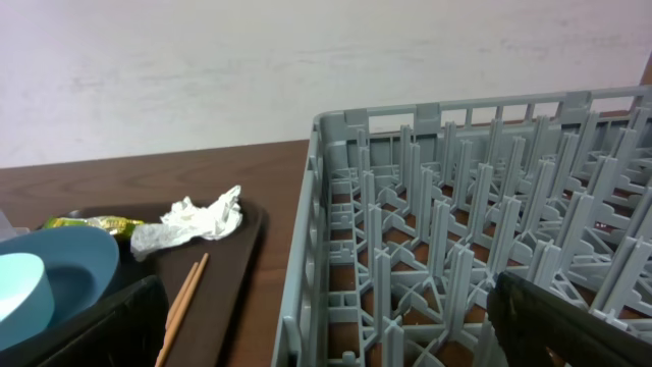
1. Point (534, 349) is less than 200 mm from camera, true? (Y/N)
Y
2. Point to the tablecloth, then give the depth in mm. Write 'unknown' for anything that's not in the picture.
unknown
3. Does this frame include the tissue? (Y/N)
Y
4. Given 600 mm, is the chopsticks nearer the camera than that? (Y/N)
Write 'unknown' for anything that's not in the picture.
Y
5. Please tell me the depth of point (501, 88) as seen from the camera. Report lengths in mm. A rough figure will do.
576
